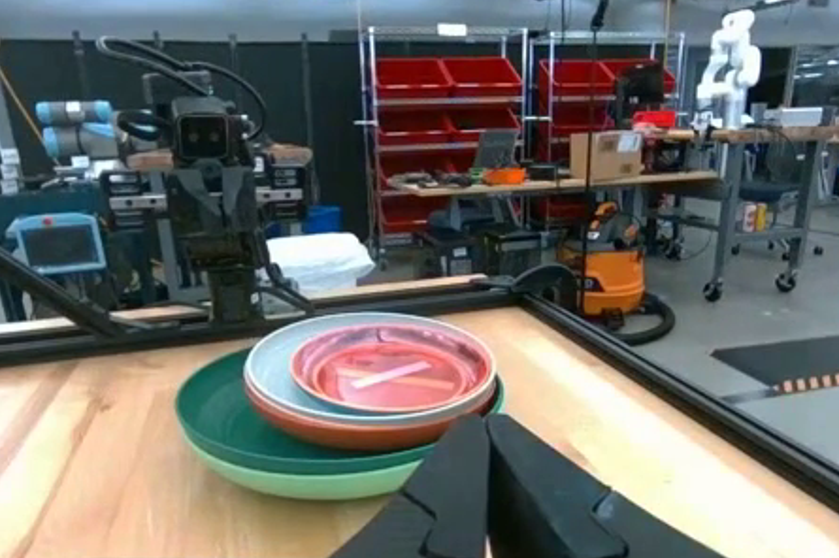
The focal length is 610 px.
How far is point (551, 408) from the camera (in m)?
0.519
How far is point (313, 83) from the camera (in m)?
4.148
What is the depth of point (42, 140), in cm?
243.5
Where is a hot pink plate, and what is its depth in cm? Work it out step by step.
Position in the image: (374, 368)
Edge pixels: (291, 368), (491, 368)
Size in pixels = 491 - 291 = 200 px
Physical size ≈ 15.5 cm
Distance = focal length * physical size / size in pixels = 610 * 15.5 / 200 = 47.3 cm
